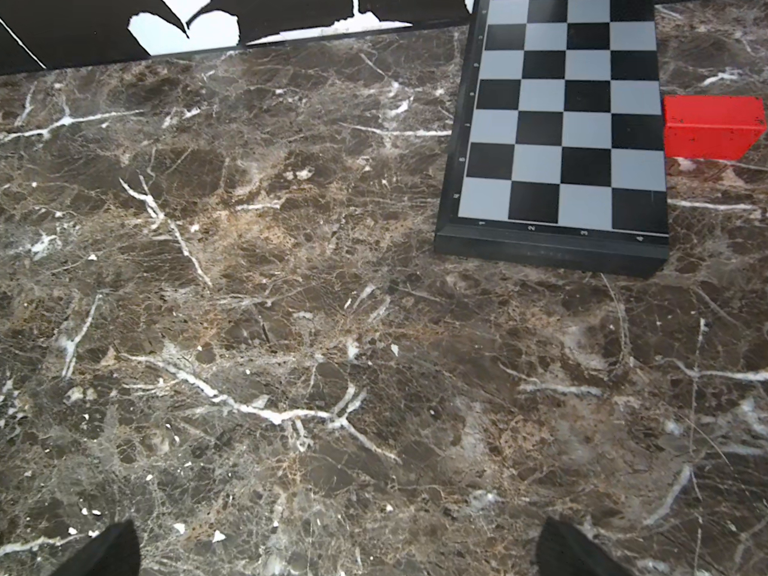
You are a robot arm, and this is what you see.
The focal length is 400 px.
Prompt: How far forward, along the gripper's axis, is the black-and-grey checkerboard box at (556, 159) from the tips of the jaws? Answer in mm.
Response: Approx. 243 mm

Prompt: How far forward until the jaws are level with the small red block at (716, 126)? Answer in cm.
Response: Approx. 24.1 cm

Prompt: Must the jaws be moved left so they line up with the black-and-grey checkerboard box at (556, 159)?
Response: No

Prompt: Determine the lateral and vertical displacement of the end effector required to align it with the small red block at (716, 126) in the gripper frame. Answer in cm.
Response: Right by 26.3 cm and up by 7.0 cm

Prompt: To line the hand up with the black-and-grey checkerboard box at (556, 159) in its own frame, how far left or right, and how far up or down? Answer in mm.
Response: Right by 158 mm and up by 49 mm

